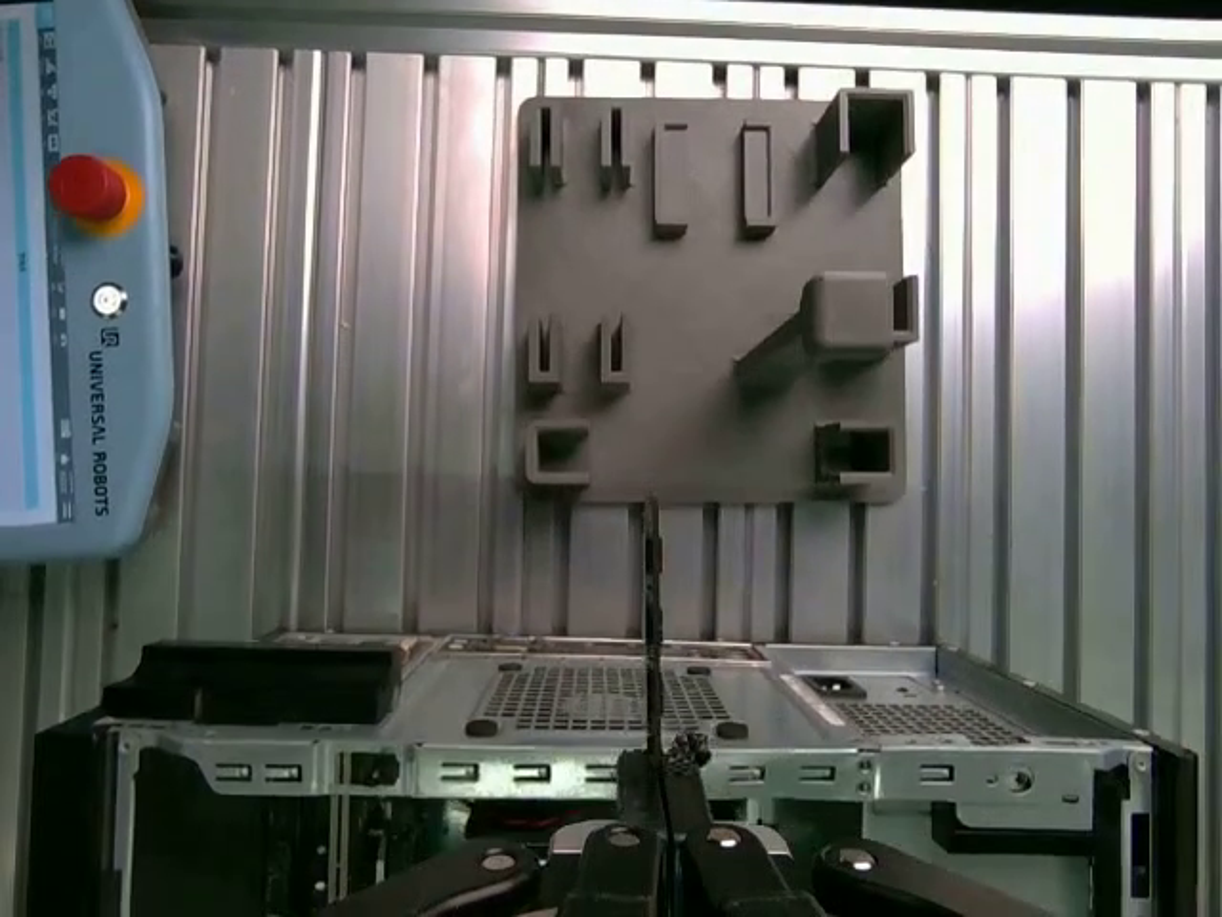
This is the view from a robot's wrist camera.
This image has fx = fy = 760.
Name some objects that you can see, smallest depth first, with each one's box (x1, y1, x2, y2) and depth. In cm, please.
- black plastic part: [558, 825, 664, 917]; 10.7 cm
- black plastic part: [680, 825, 827, 917]; 10.7 cm
- black plastic part: [27, 711, 120, 917]; 22.8 cm
- black plastic part: [348, 753, 401, 787]; 22.9 cm
- black plastic part: [938, 646, 1199, 917]; 23.6 cm
- black plastic part: [930, 802, 1096, 858]; 23.7 cm
- black plastic part: [464, 718, 500, 737]; 24.6 cm
- black plastic part: [714, 720, 748, 741]; 24.6 cm
- black plastic part: [101, 642, 407, 726]; 25.2 cm
- black plastic part: [802, 676, 867, 701]; 36.1 cm
- black plastic part: [525, 420, 590, 491]; 38.3 cm
- black plastic part: [527, 107, 565, 193]; 38.9 cm
- black plastic part: [813, 88, 915, 191]; 39.1 cm
- black plastic part: [653, 122, 689, 239]; 39.1 cm
- black plastic part: [525, 319, 563, 399]; 39.1 cm
- black plastic part: [598, 315, 630, 395]; 39.2 cm
- black plastic part: [739, 122, 777, 239]; 39.3 cm
- gray plastic block: [514, 97, 916, 504]; 40.1 cm

